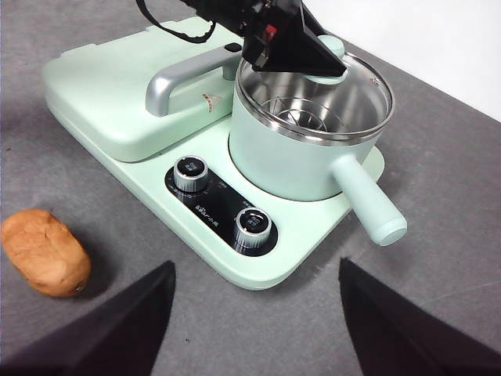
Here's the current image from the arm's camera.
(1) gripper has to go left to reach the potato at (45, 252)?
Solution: Yes.
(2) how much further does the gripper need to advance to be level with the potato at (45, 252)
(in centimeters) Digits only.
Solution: 15.5
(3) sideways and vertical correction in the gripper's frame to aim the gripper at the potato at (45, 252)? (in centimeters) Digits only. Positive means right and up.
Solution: [-17.9, -8.8]
